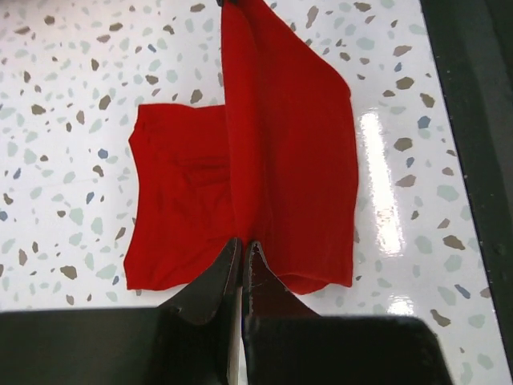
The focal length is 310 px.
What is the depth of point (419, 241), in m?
0.310
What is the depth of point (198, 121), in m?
0.369
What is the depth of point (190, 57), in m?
0.398
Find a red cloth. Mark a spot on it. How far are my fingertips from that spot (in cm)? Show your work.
Where the fingertips would meet: pixel (244, 246), depth ≈ 14.8 cm
Red cloth: pixel (207, 154), depth ≈ 35.6 cm
Ahead = object depth − fingertip depth = 35.6 − 14.8 = 20.8 cm
Right of the fingertips ≈ -5.4 cm
Down from the fingertips ≈ -7.1 cm
Total distance = √(ahead² + right² + down²) = √(20.8² + (-5.4)² + (-7.1)²) = 22.6 cm
